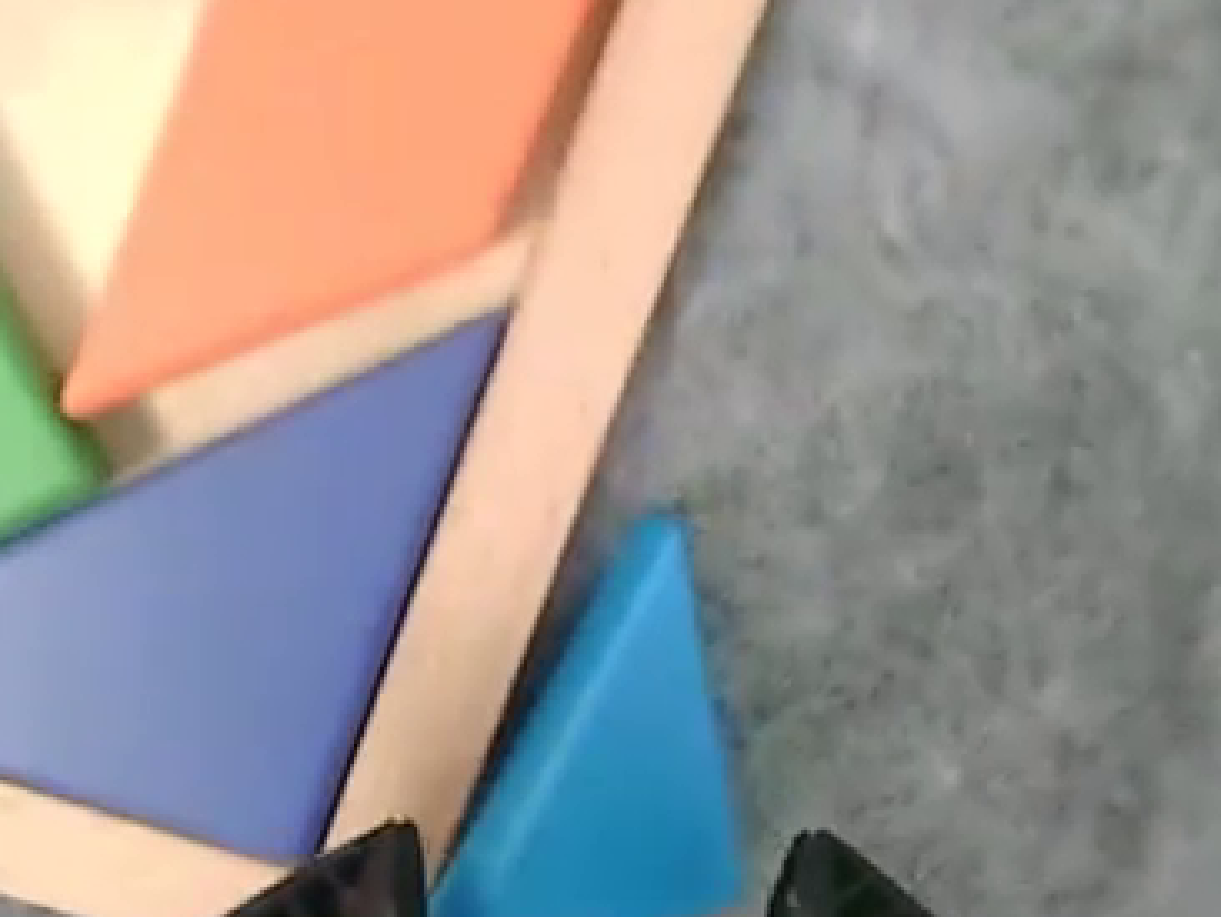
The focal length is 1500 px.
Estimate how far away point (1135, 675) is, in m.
0.133
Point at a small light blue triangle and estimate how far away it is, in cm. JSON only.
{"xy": [592, 795], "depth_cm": 12.4}
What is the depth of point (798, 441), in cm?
12.6
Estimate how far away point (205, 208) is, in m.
0.112
